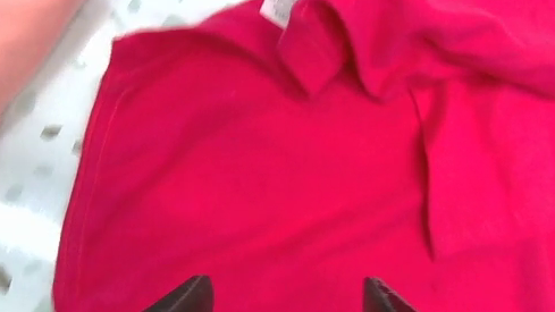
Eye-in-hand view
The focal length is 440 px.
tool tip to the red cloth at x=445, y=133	18.7 cm
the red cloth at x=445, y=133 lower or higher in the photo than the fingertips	higher
